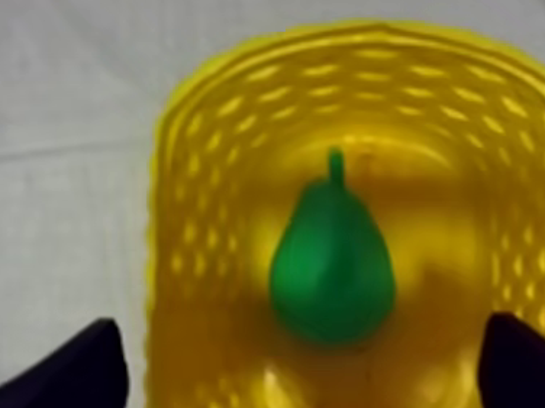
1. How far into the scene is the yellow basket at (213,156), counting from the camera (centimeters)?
25.3 cm.
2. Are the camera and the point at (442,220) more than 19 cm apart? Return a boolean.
True
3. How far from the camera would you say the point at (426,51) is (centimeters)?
21.6 cm.
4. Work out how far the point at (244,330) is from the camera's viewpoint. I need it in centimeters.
28.6 cm.
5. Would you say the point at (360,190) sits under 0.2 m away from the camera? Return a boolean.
False
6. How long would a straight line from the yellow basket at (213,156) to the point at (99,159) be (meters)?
0.108 m.
